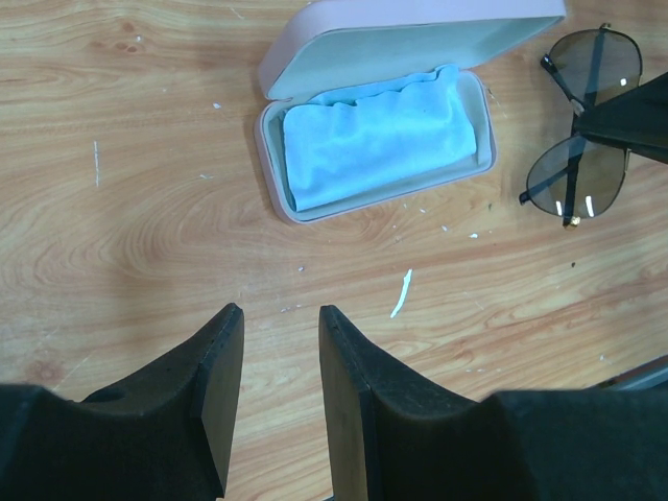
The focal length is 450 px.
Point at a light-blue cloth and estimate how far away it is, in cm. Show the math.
Location: (376, 133)
Endpoints: (361, 86), (390, 183)
Apparent span = sqrt((390 - 361)^2 + (183 - 86)^2) = 101 px
Real span ≈ 5.9 cm
Distance = focal length * real span / apparent span = 450 * 5.9 / 101 = 26.3 cm
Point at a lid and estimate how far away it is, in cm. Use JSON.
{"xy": [352, 42], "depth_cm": 21.4}
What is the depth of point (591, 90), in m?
0.30
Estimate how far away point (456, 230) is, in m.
0.31
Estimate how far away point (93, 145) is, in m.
0.22
